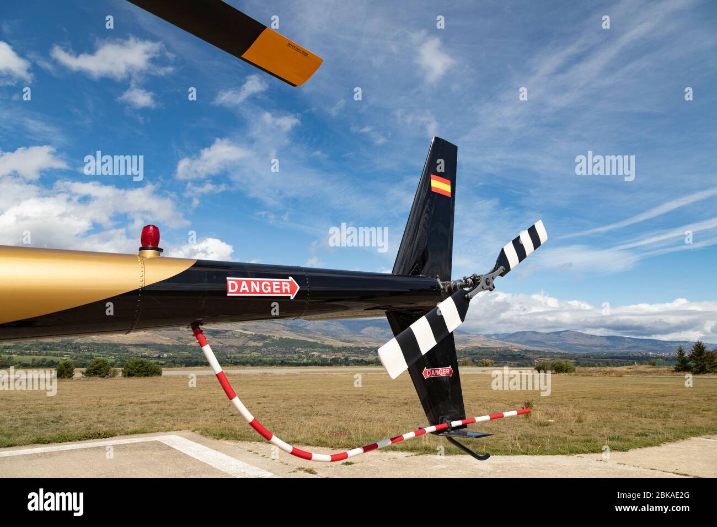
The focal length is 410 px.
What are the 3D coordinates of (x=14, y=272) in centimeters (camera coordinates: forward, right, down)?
(317, -263, 7)

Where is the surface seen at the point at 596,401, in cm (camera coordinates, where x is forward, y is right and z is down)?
(2436, 1398, 811)

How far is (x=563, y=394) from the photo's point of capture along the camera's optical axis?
29.2m

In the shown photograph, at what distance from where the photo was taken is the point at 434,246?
614 centimetres

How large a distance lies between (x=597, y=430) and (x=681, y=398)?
15.4 meters

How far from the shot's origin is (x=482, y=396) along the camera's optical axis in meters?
28.8

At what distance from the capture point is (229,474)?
8.91 m

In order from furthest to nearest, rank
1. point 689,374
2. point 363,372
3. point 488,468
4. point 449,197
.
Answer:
point 363,372, point 689,374, point 488,468, point 449,197

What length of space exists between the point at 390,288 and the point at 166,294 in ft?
8.84

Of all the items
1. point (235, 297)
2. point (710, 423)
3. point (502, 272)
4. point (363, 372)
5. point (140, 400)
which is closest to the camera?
point (235, 297)

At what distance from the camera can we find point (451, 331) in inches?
194

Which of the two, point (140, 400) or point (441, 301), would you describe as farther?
point (140, 400)

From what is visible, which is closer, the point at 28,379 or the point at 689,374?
the point at 28,379

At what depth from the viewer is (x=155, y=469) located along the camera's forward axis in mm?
9312

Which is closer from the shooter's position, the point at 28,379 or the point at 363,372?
the point at 28,379

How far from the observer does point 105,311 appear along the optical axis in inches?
138

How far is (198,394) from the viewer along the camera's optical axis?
27344 millimetres

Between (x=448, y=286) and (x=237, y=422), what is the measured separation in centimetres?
1265

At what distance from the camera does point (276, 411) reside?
19.8m

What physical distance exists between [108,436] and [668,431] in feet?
62.2

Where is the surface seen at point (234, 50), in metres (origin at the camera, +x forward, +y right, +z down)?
(3.19, -0.96, -1.64)

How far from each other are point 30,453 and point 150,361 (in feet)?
123

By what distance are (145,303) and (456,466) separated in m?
8.57
